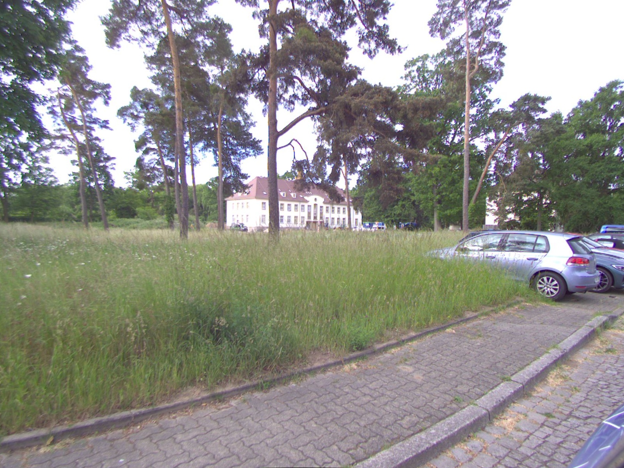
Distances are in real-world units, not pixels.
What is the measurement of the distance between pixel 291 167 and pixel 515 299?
10.5m

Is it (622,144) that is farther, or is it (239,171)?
(622,144)

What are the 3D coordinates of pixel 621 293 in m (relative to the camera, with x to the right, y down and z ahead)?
(7.54, 1.39, 9.62)

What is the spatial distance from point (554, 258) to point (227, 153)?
1892 inches

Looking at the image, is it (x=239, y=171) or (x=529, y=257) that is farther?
(x=239, y=171)

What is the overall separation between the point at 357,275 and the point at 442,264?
268cm

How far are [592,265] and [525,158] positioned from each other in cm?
4984

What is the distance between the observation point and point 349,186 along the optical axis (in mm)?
67891

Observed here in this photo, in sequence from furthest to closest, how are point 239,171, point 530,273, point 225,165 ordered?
point 239,171
point 225,165
point 530,273

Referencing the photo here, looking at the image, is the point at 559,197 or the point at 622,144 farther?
the point at 622,144

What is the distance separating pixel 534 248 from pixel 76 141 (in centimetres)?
4836

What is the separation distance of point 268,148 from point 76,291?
11614 mm

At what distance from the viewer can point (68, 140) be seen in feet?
156

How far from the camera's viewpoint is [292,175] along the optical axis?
51.3 ft

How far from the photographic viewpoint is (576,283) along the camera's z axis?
8.16 meters

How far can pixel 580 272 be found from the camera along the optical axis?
8.14 metres

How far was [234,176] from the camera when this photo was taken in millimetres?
55206

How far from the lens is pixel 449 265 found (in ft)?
21.8

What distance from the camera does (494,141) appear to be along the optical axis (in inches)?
2181

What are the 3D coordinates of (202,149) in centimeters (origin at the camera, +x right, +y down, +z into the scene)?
(-1522, -1133, 5319)

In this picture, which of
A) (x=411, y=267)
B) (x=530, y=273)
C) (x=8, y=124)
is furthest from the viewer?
(x=8, y=124)

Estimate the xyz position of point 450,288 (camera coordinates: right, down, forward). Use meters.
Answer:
(2.18, 0.83, 6.16)

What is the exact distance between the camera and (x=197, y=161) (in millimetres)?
52245
